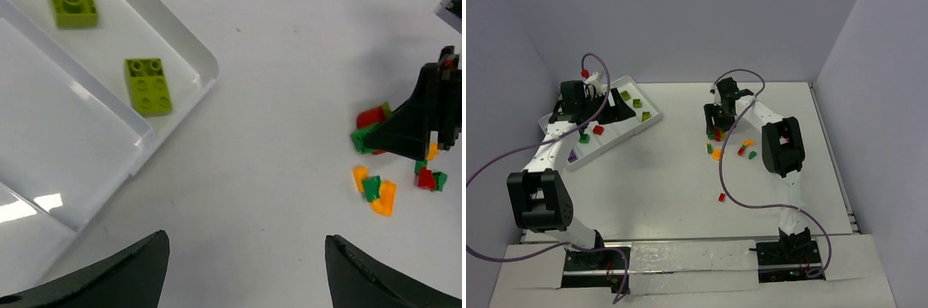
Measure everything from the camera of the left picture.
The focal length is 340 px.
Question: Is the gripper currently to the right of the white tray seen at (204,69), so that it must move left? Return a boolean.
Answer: true

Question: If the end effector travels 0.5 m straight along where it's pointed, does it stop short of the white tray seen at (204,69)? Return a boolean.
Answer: false

